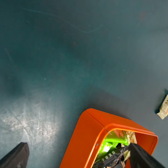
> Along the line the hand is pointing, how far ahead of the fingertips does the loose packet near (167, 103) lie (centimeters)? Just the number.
20.1
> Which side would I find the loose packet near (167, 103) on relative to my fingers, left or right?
right
